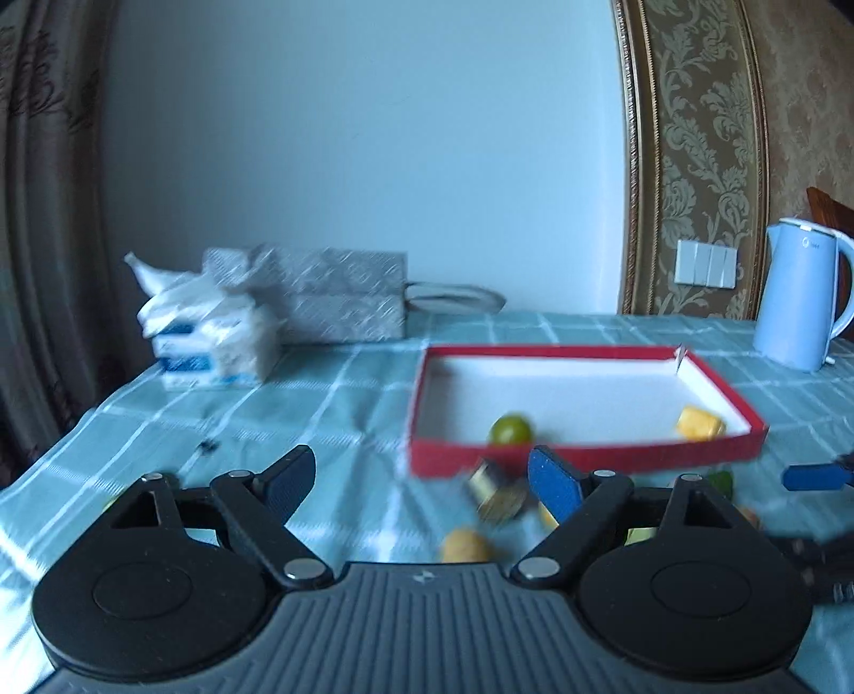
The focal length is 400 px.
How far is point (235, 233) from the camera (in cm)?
79.5
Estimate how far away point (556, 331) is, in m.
0.573
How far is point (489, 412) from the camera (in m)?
0.369
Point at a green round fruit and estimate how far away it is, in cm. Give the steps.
Pixel: (511, 430)
Endpoints: (490, 429), (531, 429)
Apparent span = 531 - 490 = 41 px
Physical span: about 3.1 cm
Distance from the camera = focal length * physical span / apparent span = 400 * 3.1 / 41 = 30.2 cm
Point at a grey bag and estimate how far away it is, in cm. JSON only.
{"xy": [342, 299], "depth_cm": 52.6}
